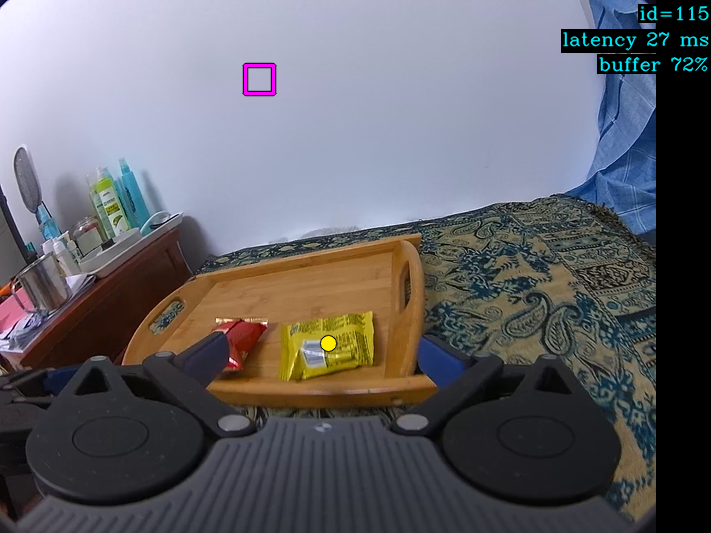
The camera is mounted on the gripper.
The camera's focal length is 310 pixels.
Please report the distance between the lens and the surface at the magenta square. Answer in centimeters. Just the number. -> 53.2
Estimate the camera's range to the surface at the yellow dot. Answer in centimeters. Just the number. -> 25.4
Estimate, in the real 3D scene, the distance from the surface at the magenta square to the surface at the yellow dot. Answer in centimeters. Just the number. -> 53.8
